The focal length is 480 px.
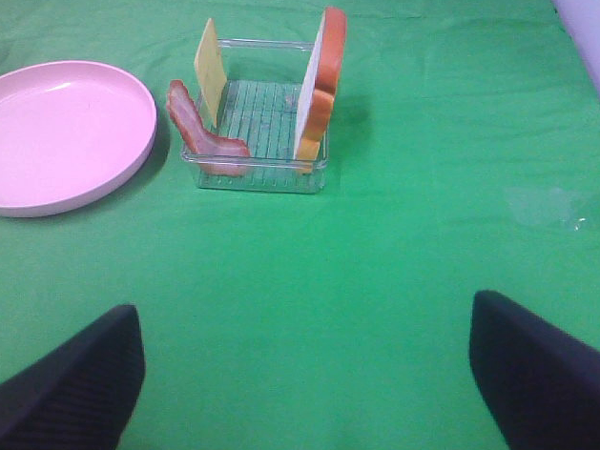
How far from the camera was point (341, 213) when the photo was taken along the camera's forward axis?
17.63 inches

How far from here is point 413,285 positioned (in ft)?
1.323

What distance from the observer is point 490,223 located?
445mm

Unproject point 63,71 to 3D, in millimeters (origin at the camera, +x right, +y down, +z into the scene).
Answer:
(-262, -170, 527)

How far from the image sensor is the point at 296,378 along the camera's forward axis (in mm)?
354

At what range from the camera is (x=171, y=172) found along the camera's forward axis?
47.1cm

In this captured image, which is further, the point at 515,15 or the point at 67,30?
the point at 515,15

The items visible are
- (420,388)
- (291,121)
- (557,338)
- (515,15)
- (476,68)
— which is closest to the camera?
(557,338)

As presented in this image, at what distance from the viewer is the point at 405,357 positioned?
1.199ft

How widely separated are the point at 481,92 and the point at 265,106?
25.6cm

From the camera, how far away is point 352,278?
0.405 m

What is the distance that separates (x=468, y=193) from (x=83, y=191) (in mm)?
357

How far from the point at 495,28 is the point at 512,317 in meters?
0.656

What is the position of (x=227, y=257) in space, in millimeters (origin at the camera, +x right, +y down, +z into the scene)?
(-63, 28, 414)

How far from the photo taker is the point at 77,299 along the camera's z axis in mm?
386

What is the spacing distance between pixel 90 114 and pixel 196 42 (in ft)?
0.578

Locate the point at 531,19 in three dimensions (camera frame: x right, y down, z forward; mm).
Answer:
(325, -288, 665)

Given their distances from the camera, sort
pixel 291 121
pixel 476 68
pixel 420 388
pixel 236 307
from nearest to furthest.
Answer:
pixel 420 388 < pixel 236 307 < pixel 291 121 < pixel 476 68

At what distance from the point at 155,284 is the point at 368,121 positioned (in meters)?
0.287

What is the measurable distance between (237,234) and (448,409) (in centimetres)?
21.9

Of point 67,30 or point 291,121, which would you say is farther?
point 67,30

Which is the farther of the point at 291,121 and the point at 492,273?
the point at 291,121

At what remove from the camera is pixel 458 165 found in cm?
49.0
